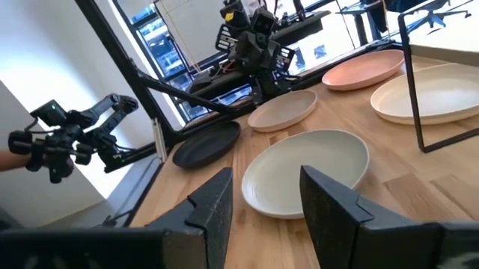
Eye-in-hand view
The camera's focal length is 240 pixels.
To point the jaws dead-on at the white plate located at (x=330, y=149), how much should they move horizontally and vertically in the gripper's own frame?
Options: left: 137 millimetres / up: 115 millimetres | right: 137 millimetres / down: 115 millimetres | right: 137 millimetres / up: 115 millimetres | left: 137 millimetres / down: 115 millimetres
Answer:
right: 137 millimetres / down: 115 millimetres
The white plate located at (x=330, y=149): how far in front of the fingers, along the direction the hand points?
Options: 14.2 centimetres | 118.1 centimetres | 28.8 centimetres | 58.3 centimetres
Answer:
28.8 centimetres
